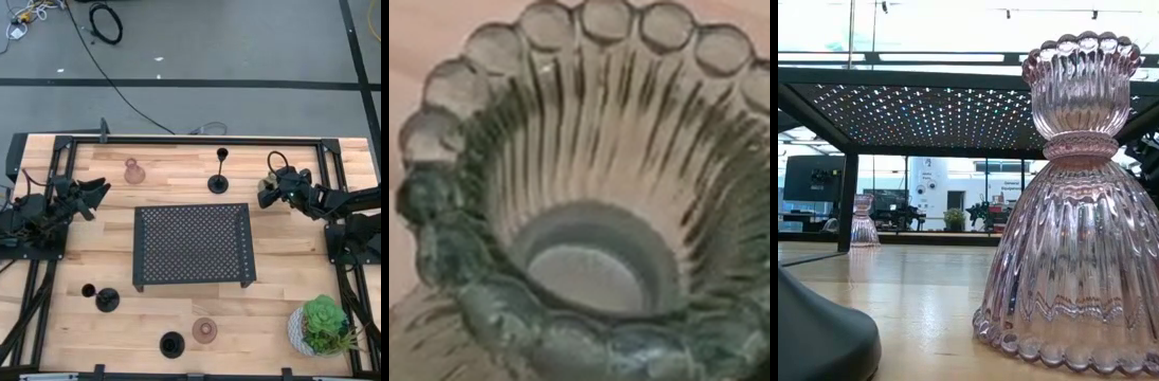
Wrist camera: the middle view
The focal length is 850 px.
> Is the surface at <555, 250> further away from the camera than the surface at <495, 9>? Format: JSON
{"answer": false}
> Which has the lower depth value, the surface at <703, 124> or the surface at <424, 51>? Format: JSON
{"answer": "surface at <703, 124>"}
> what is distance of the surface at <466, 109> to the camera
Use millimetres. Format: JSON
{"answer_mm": 77}
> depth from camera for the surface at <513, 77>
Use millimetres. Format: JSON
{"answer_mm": 80}
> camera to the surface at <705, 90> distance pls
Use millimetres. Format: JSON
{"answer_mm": 84}
